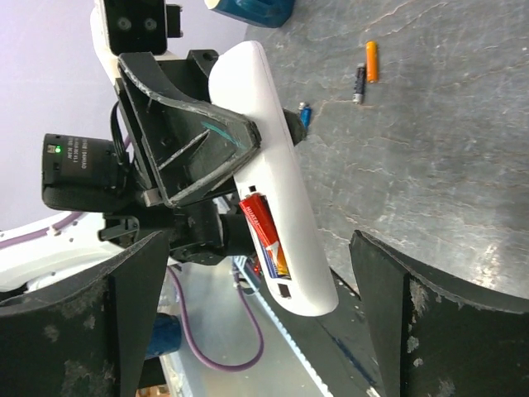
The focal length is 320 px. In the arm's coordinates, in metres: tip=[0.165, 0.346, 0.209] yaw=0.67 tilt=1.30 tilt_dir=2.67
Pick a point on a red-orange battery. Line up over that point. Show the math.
Red-orange battery: at (256, 211)
Spot straight below the gripper: (283, 239)
Error right in the picture ≈ -0.007 m
Error up in the picture ≈ 0.014 m
Picture right, in the arm's axes = (cos(yaw), sin(yaw)) = (cos(0.67), sin(0.67)) = (0.784, 0.621)
Picture up, in the arm's axes = (-sin(yaw), cos(yaw)) = (-0.621, 0.784)
Move = error right × picture right + error up × picture up = -0.007 × (0.784, 0.621) + 0.014 × (-0.621, 0.784) = (-0.014, 0.007) m
New position = tip + move = (0.165, 0.346) + (-0.014, 0.007) = (0.151, 0.353) m
Distance to move = √((-0.014)² + 0.007²) = 0.016 m
Already lined up (within 0.02 m)? 0.016 < 0.02, so yes
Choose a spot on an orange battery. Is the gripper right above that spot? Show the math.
Orange battery: at (372, 65)
Spot straight below the gripper: (283, 239)
Error right in the picture ≈ -0.063 m (measured in the arm's xy plane; from this camera angle, the point appears right of the landing spot)
Error up in the picture ≈ 0.188 m
Picture right, in the arm's axes = (cos(yaw), sin(yaw)) = (cos(0.67), sin(0.67)) = (0.784, 0.621)
Picture up, in the arm's axes = (-sin(yaw), cos(yaw)) = (-0.621, 0.784)
Move = error right × picture right + error up × picture up = -0.063 × (0.784, 0.621) + 0.188 × (-0.621, 0.784) = (-0.166, 0.108) m
New position = tip + move = (0.165, 0.346) + (-0.166, 0.108) = (-0.001, 0.454) m
Distance to move = √((-0.166)² + 0.108²) = 0.198 m
Lined up (within 0.02 m)? 0.198 ≥ 0.02, so no
